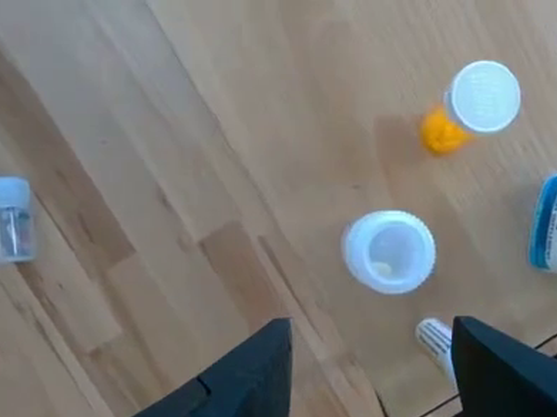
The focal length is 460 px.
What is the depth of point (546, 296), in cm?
24.0
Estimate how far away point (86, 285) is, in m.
0.367
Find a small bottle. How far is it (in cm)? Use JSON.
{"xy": [479, 108], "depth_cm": 17.0}
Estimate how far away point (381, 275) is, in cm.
17.1
